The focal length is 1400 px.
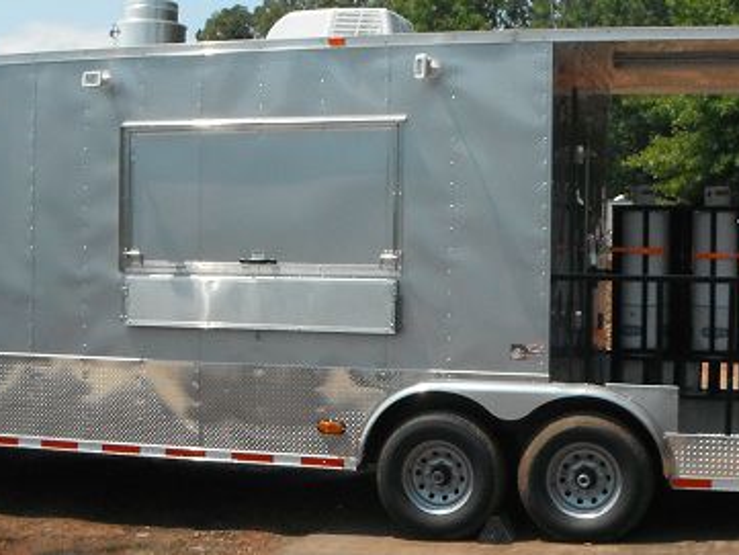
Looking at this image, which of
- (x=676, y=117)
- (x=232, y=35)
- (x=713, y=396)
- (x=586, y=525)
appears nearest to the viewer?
(x=586, y=525)

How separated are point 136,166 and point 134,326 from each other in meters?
0.96

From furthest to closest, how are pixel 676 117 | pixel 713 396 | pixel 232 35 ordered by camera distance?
1. pixel 232 35
2. pixel 676 117
3. pixel 713 396

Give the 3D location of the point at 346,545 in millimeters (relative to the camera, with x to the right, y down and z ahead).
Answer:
(-129, 1549, 8118)

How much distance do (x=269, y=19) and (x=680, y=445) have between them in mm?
52750

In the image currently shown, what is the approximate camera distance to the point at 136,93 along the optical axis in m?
8.47

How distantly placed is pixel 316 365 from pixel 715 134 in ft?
43.5

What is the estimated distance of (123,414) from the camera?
27.8ft

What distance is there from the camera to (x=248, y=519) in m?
8.94

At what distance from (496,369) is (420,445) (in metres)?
0.62

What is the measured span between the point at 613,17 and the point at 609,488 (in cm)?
3760

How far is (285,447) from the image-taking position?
26.7ft

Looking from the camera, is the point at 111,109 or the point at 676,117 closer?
the point at 111,109

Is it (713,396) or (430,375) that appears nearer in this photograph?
(430,375)

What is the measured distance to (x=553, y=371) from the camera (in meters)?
8.08

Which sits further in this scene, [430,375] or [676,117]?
[676,117]

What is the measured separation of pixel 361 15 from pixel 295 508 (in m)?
3.20

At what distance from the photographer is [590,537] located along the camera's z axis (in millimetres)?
7780

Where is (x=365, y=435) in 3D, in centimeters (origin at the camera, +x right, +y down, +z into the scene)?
(-2, 89, 794)

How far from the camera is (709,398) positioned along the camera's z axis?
9.47 m

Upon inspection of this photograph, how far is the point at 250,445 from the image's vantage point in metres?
8.21

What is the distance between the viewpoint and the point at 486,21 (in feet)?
139

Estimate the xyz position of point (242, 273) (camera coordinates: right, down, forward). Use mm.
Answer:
(-738, -24, 8208)
